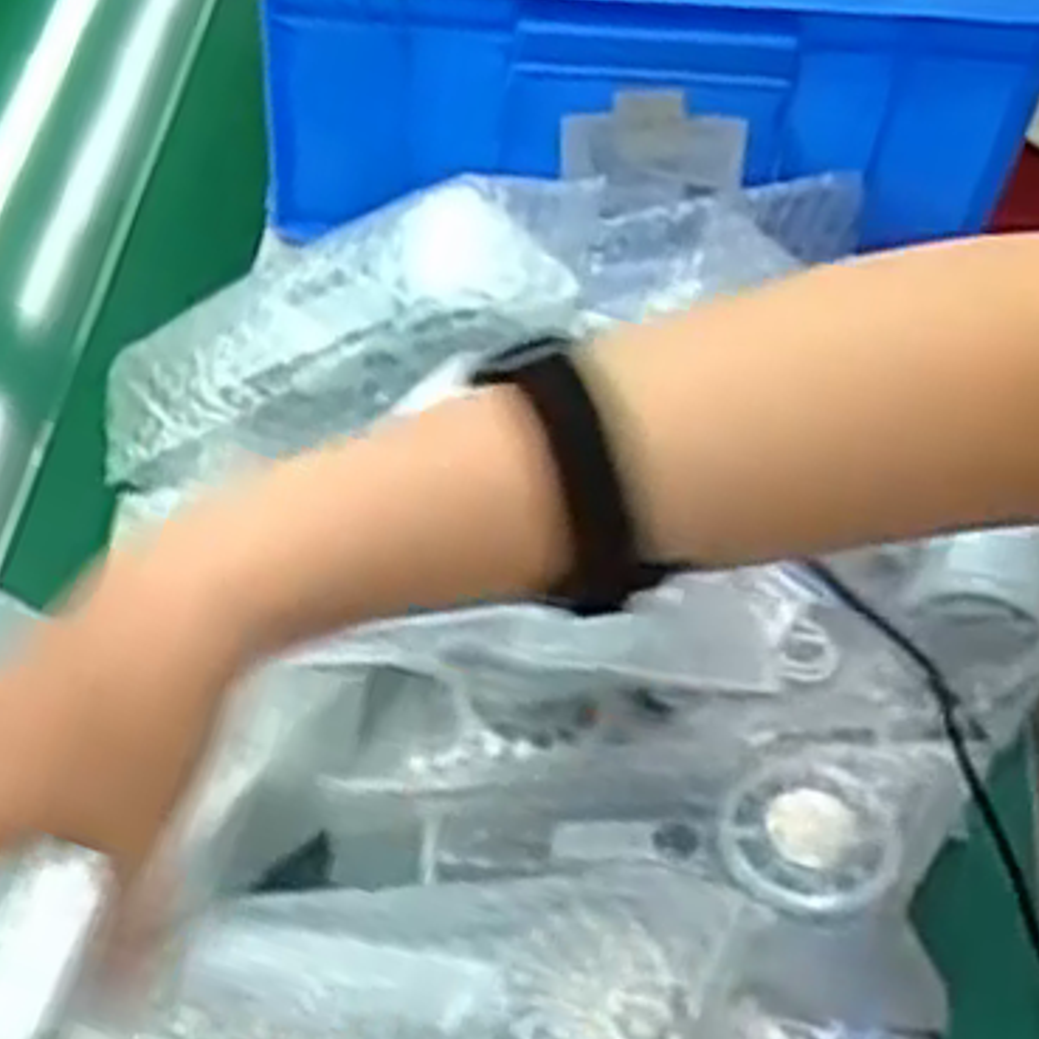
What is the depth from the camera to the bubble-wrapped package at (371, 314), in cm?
69.3
